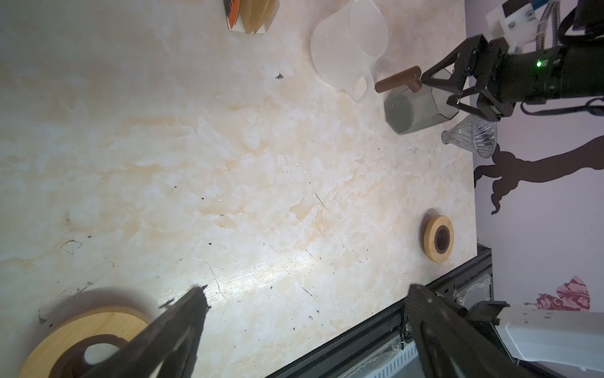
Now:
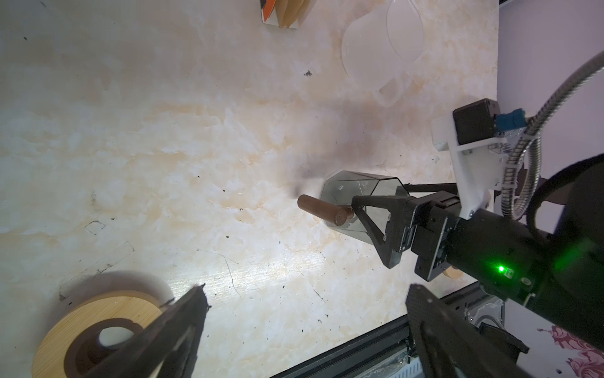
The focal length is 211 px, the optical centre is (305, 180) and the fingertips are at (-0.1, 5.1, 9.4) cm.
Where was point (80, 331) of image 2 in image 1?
[62, 351]
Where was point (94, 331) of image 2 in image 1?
[78, 350]
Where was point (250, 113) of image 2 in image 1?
[223, 119]
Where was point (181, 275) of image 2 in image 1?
[165, 286]
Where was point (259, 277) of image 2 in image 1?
[245, 280]
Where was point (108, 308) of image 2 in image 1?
[91, 325]
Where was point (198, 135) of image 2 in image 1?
[171, 146]
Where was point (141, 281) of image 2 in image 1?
[124, 296]
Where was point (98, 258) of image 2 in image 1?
[77, 277]
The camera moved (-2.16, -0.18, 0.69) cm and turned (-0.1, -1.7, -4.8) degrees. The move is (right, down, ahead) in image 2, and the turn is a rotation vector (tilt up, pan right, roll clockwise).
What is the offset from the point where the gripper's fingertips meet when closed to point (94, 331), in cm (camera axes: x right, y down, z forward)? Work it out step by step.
In image 1: (78, 350)
Lens distortion: small
With the camera's turn undone = (78, 350) rotated by (0.1, 1.7, 4.8) degrees = (79, 325)
Shift in x = 79 − 94 = -15 px
Pixels from centre = 79 − 305 = -226 px
Depth = (focal length × move right − pixels from centre × move ahead) ÷ shift = (211 × (-2.16) − (-226) × 0.69) ÷ (-15) = (-455.76 − (-155.94)) ÷ (-15) = -299.82 ÷ (-15) = 20.0 cm
Right of the camera ≈ -20.1 cm
Down from the camera ≈ 13.5 cm
From the fingertips = (right, down, depth) − fingertips = (-20.1, 13.5, 20.0) − (-0.1, 5.1, 9.4) = (-20.0, 8.4, 10.6) cm
Is that point where the fingertips would close? no
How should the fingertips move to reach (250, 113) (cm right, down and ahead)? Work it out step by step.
In image 1: (223, 119)
Lens distortion: small
With the camera's turn undone = (223, 119) rotated by (0.1, 1.7, 4.8) degrees = (235, 113)
Shift in x = 235 − 250 = -15 px
Pixels from centre = 235 − 305 = -70 px
Depth = (focal length × move right − pixels from centre × move ahead) ÷ shift = (211 × (-2.16) − (-70) × 0.69) ÷ (-15) = (-455.76 − (-48.3)) ÷ (-15) = -407.46 ÷ (-15) = 27.2 cm
Right of the camera ≈ -7.1 cm
Down from the camera ≈ -8.0 cm
From the fingertips = (right, down, depth) − fingertips = (-7.1, -8.0, 27.2) − (-0.1, 5.1, 9.4) = (-7.0, -13.1, 17.8) cm
Is that point where the fingertips would close? no
